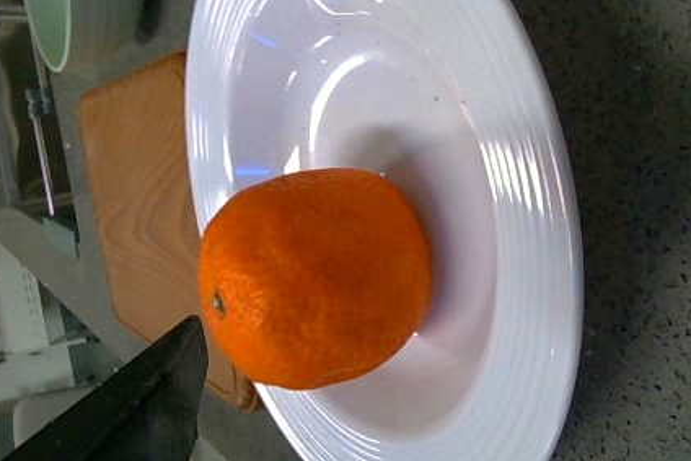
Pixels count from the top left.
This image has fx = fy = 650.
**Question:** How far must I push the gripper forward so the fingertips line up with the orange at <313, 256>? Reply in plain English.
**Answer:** 2.9 inches.

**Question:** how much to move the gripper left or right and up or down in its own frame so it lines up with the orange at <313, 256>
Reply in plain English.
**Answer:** It's 1.4 inches to the left and 1.6 inches down in the gripper's frame.

